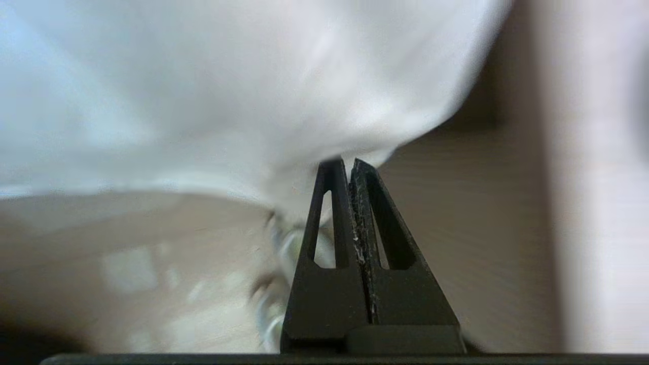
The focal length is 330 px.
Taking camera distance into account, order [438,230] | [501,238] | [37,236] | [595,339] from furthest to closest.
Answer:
[37,236] → [438,230] → [501,238] → [595,339]

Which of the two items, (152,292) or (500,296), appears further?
(152,292)

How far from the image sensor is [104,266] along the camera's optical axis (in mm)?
560

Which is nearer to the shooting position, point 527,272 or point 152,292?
point 527,272

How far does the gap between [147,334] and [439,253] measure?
53.2cm

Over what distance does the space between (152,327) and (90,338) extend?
98 mm

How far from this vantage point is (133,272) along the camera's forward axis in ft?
1.881

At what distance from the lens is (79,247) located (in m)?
0.547

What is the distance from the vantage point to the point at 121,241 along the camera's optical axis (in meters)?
0.563

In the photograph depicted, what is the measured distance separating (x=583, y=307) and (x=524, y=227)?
2.63 inches

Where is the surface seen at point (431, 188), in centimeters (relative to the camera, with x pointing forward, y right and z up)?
(38.8, 12.5, -0.6)

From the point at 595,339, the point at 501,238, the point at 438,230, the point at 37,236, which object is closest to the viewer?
the point at 595,339

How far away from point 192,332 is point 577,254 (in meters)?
0.618

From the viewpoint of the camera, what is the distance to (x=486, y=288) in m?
0.331

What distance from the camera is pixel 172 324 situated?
601 millimetres

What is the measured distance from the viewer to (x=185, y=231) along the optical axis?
592 millimetres

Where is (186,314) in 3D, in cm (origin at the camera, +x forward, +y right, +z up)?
(60.7, -25.7, -24.3)

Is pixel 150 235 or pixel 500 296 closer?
pixel 500 296

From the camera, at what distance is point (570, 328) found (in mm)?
244

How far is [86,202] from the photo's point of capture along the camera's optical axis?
0.545m

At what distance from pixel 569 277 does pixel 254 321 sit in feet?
1.825

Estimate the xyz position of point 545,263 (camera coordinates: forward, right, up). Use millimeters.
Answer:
(252, 170, -62)

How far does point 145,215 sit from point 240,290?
0.725 feet
